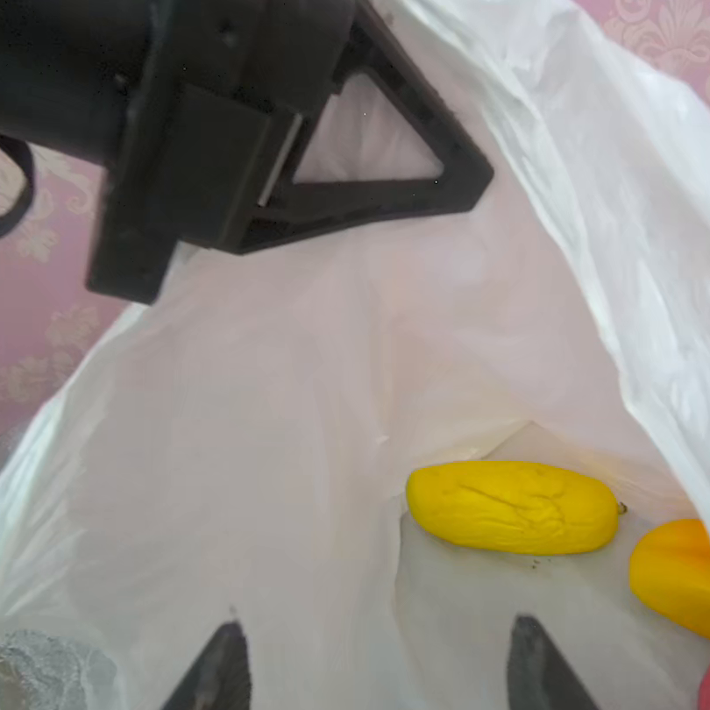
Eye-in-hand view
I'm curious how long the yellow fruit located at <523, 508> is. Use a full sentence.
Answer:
Along its longest axis, the yellow fruit located at <523, 508> measures 12.1cm.
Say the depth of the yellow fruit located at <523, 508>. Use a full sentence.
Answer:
The distance from the camera to the yellow fruit located at <523, 508> comes out to 34.1cm.
